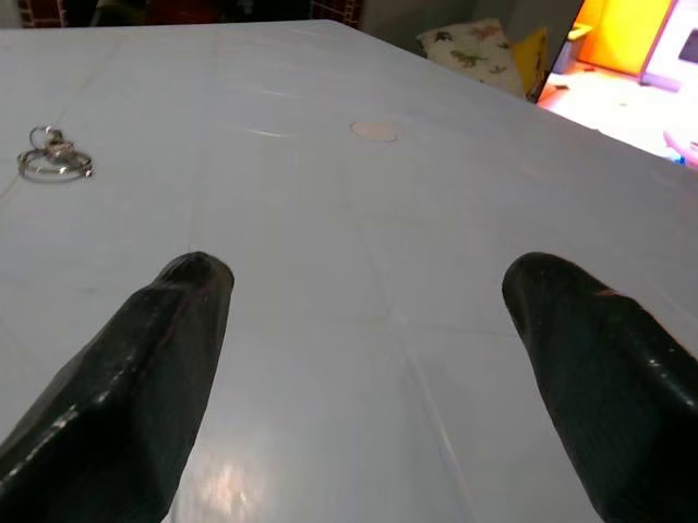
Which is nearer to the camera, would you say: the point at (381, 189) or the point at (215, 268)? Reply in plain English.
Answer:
The point at (215, 268) is closer to the camera.
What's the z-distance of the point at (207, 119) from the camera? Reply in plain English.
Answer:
Close to 40.0 cm.
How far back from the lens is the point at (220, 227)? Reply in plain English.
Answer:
It's 27.9 cm away.
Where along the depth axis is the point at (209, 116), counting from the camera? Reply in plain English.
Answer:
About 40.8 cm.
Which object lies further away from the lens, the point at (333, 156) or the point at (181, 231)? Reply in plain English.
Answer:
I think the point at (333, 156).
